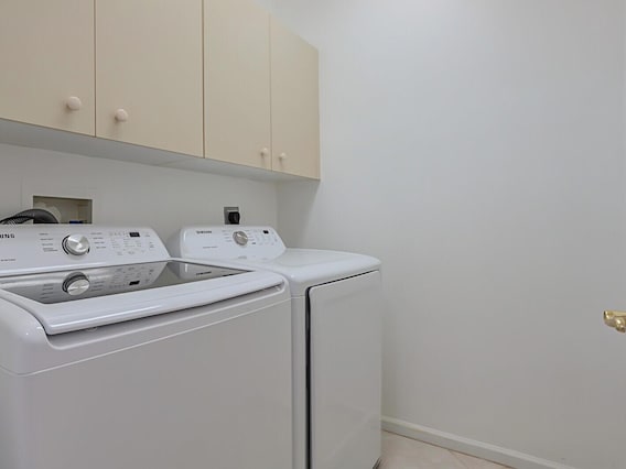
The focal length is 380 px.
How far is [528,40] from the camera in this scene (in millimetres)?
1635

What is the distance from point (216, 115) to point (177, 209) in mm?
502

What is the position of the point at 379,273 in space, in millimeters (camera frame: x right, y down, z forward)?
(285, 168, 1639)

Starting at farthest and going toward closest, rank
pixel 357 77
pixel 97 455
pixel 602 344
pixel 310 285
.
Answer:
pixel 357 77 > pixel 602 344 > pixel 310 285 > pixel 97 455

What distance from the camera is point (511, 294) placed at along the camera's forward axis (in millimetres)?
1699

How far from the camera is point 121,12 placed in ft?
3.68

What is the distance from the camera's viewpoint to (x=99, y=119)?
1079mm

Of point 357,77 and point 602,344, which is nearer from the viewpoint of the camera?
point 602,344

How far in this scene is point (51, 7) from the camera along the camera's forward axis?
957mm

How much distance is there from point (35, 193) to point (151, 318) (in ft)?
2.83

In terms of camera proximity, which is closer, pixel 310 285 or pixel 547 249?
pixel 310 285

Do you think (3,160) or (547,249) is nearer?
(3,160)

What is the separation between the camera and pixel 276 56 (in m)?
1.80

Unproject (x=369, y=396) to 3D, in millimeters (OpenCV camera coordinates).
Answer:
(228, 658, 1543)

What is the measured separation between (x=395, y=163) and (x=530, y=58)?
2.31ft

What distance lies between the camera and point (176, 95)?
130cm

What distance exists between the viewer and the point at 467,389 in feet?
5.91

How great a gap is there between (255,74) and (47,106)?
90 cm

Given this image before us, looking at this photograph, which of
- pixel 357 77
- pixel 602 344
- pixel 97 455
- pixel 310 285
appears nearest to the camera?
pixel 97 455

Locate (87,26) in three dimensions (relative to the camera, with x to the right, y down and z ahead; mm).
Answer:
(-630, -580, 1037)

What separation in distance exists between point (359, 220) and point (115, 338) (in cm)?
157

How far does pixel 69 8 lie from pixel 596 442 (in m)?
2.35

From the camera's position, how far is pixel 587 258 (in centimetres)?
155
